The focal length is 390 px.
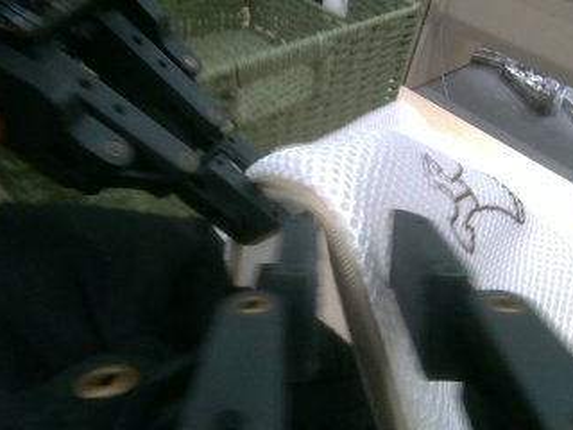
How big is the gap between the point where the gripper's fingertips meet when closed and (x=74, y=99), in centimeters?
8.9

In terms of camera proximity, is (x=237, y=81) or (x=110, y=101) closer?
(x=110, y=101)

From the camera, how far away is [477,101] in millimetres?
1491

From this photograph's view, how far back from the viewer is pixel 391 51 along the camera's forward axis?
388mm

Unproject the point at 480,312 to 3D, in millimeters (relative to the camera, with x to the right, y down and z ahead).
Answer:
(32, 16, 61)

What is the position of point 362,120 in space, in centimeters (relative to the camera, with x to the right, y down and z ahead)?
(8.2, -10.0, 41.0)

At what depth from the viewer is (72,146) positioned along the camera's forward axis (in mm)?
121

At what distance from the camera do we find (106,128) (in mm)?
125

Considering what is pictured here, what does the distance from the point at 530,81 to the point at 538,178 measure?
1399 mm

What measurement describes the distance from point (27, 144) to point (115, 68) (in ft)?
0.138

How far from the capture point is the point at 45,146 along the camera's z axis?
124 millimetres

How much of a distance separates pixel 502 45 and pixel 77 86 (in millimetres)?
1401

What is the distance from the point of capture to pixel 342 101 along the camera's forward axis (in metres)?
0.383

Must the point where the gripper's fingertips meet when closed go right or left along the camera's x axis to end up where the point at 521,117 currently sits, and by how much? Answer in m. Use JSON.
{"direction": "right", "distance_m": 0.896}

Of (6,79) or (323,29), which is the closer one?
(6,79)

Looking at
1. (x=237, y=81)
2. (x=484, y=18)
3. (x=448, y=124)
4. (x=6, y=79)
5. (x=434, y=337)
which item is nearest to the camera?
(x=434, y=337)

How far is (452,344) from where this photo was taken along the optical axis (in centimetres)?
6.9

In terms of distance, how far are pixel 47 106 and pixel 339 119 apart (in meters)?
0.314

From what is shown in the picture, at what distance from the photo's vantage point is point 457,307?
68mm

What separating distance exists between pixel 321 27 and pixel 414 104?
0.152m

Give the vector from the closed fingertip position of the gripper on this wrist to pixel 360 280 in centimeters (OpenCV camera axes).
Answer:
(0.0, 1.0, -1.7)

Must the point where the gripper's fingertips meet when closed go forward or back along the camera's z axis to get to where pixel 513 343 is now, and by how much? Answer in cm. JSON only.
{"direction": "back", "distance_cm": 5.8}

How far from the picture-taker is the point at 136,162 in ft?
0.441

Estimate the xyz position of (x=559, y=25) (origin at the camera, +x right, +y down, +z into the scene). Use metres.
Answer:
(0.777, -0.539, 1.039)

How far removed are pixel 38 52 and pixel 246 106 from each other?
7.68 inches

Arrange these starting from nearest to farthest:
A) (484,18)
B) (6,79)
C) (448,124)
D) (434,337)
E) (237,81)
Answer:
(434,337) < (6,79) < (237,81) < (448,124) < (484,18)

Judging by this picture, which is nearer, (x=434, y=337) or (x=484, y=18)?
(x=434, y=337)
